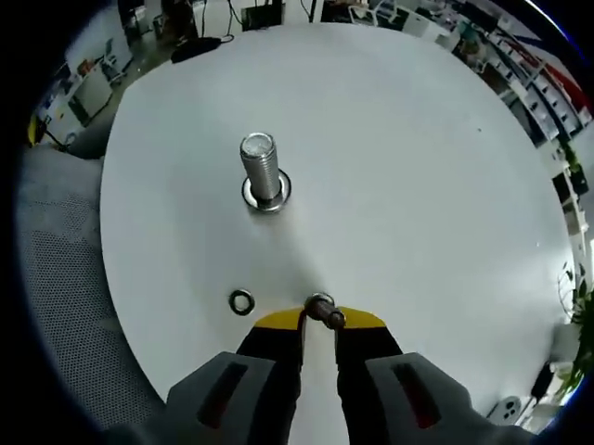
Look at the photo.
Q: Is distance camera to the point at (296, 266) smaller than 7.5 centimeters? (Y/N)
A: N
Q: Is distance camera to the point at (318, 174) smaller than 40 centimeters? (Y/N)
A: Y
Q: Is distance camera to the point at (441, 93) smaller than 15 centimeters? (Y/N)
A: N
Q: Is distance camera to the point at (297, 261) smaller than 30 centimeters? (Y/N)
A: Y
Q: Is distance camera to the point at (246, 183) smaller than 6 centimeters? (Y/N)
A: N
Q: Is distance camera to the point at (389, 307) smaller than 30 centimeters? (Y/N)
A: Y
